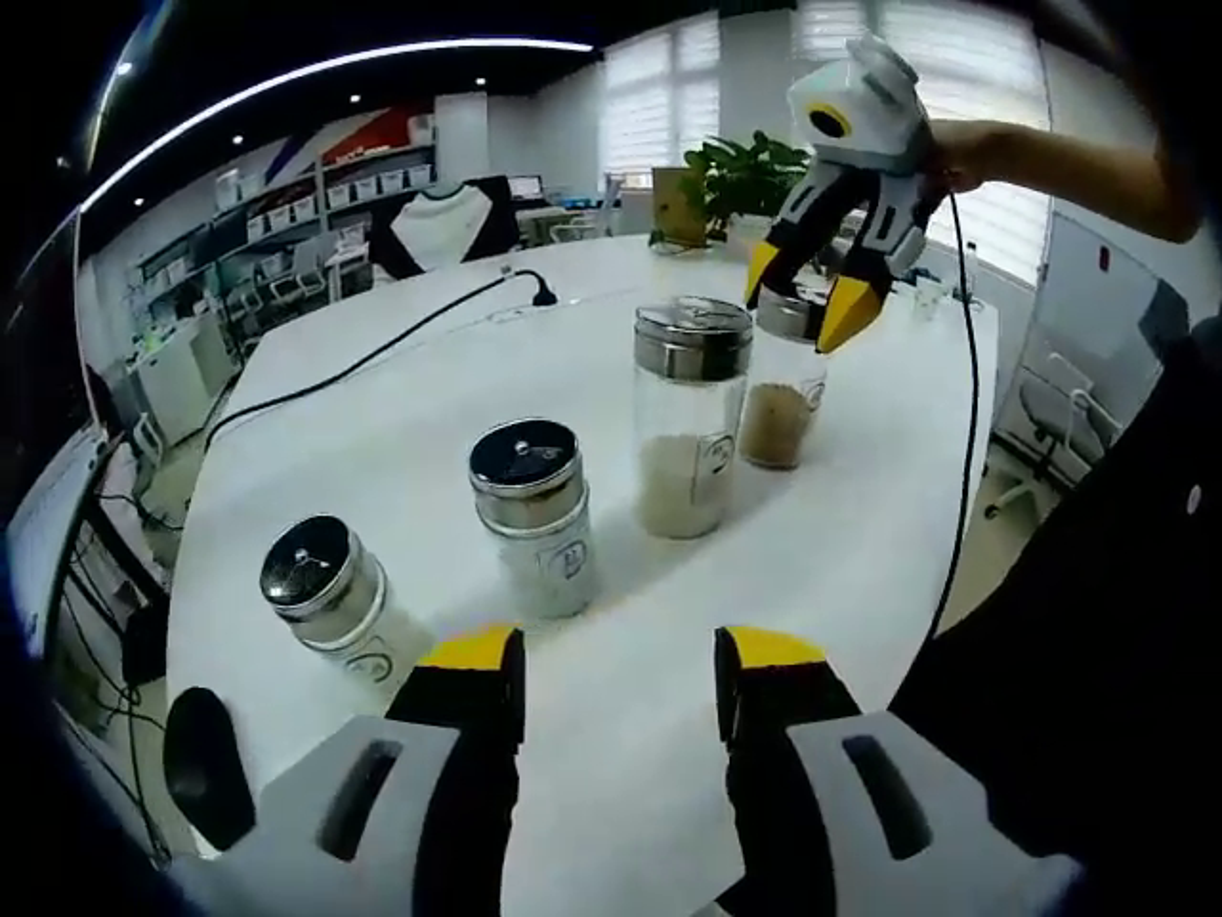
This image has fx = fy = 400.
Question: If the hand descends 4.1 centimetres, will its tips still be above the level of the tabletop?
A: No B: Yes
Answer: B

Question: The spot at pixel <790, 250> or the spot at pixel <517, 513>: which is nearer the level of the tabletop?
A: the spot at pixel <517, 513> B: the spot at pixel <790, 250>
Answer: A

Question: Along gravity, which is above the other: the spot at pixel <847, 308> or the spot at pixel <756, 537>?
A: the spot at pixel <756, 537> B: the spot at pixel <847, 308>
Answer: B

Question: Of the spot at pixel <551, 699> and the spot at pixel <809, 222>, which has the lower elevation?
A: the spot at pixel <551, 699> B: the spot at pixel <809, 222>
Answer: A

